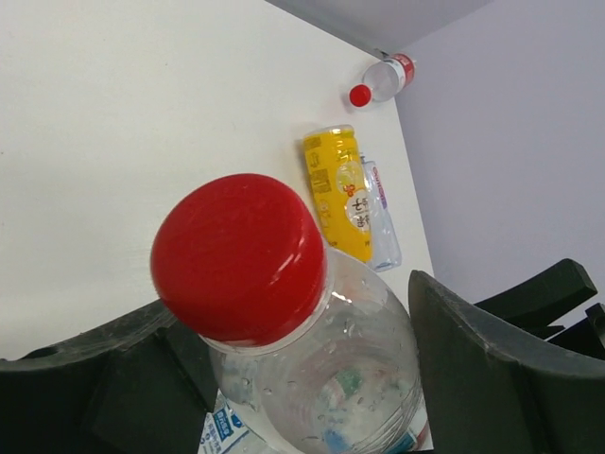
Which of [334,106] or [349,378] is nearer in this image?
[349,378]

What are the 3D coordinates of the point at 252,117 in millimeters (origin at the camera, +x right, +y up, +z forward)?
(-57, 127, 486)

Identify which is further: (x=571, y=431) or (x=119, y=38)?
(x=119, y=38)

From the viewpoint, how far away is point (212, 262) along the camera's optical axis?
3.02 inches

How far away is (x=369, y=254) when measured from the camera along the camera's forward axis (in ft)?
1.726

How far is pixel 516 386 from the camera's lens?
0.189ft

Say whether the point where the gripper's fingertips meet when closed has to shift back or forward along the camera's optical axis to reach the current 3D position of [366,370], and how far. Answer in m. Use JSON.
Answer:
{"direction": "back", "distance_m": 0.039}

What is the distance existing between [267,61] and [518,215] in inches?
19.80

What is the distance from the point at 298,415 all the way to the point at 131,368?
0.048m

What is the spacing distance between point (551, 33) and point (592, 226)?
1.085ft

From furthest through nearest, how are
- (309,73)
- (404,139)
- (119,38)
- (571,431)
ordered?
1. (404,139)
2. (309,73)
3. (119,38)
4. (571,431)

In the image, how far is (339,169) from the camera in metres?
0.497

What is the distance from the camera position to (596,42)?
0.618 m

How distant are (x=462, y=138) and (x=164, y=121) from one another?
1.868ft

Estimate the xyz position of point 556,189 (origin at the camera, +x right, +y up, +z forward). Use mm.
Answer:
(433, 64, 666)

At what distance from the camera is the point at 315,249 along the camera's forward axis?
8.1cm

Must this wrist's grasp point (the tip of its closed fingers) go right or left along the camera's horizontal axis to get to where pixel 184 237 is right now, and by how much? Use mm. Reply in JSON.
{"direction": "left", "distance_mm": 29}

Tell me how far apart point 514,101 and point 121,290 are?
690mm

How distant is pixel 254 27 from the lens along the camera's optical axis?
20.53 inches

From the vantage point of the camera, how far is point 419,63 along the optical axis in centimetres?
80.5

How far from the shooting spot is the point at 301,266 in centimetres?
7.6

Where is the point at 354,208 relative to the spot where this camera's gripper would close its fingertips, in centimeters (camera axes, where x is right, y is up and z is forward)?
(5.9, 4.1, 35.5)

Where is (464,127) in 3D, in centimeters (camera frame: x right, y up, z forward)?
(30.7, 18.9, 75.6)

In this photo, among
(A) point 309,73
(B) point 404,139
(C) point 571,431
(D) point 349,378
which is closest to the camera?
(C) point 571,431

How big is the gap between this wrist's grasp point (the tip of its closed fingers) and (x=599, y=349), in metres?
0.149

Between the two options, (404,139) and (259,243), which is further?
(404,139)

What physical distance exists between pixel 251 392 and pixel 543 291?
0.540 feet
